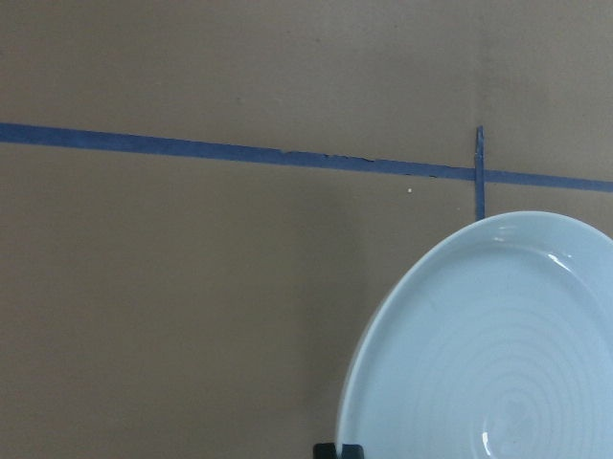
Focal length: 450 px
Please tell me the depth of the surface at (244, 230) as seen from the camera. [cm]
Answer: 26.9
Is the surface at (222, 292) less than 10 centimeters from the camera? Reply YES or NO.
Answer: NO
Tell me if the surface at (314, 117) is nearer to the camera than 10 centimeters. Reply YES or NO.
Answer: NO
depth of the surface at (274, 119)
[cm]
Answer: 28.1
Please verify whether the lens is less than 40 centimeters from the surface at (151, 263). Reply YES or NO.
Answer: YES
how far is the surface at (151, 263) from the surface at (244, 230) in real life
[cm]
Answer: 5.6
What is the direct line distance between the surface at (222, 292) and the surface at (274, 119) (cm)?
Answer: 11.1
